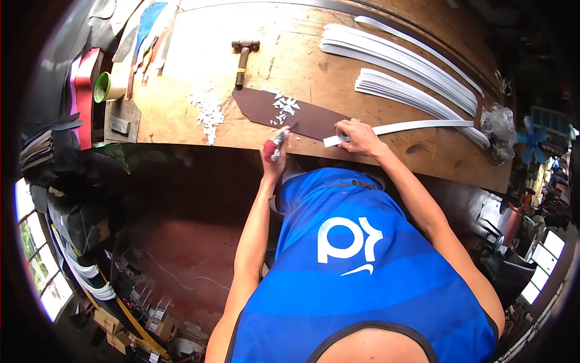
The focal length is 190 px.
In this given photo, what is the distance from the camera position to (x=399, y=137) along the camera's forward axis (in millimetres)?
561

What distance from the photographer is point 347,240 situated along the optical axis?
265 millimetres

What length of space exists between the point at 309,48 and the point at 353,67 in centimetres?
15.0

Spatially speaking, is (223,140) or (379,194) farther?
(223,140)

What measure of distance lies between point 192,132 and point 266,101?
26.9 centimetres

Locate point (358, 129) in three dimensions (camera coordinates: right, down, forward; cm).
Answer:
(14.8, -13.4, 44.3)

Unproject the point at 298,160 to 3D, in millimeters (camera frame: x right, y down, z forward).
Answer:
(-9, -147, 1235)

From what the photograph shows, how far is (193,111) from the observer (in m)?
0.502

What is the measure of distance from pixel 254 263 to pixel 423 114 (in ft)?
2.345

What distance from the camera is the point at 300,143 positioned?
21.84 inches

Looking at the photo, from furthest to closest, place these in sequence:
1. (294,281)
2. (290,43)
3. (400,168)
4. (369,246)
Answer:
(290,43) > (400,168) > (369,246) > (294,281)

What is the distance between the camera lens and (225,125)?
525mm

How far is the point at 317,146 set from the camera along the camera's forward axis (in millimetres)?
559

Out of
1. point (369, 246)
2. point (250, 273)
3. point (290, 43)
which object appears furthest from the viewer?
point (290, 43)

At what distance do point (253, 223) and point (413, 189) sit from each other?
371 millimetres

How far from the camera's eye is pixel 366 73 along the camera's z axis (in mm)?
489

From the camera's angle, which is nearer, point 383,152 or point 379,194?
point 379,194

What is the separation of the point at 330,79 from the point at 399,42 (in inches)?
12.64

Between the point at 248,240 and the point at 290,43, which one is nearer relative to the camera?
the point at 248,240

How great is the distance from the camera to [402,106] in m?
0.524

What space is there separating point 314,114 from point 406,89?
1.134 ft

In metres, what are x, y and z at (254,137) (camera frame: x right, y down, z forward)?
(-0.141, -0.135, 0.546)

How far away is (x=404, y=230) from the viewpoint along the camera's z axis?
0.266m
